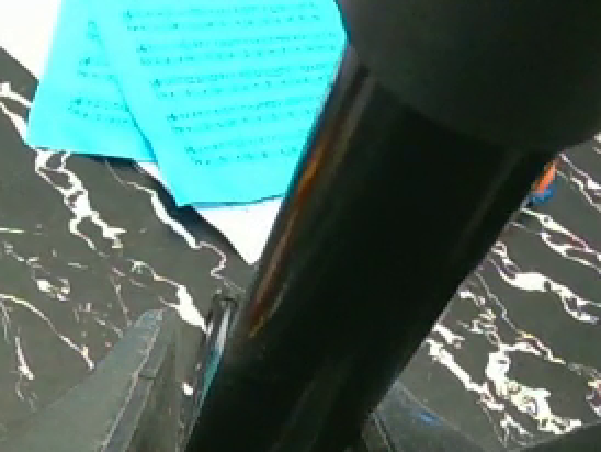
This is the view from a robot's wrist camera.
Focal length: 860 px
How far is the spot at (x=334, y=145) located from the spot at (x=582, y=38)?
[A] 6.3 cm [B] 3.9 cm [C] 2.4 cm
[C]
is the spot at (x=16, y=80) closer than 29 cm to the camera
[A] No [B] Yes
[A]
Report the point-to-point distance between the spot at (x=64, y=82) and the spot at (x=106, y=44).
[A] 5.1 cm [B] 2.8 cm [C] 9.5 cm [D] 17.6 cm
[A]
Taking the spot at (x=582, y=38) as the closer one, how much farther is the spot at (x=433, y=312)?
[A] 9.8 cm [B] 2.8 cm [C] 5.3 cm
[B]
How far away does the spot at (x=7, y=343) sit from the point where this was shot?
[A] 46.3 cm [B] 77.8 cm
[A]
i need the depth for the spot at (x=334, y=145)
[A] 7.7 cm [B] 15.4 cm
[A]
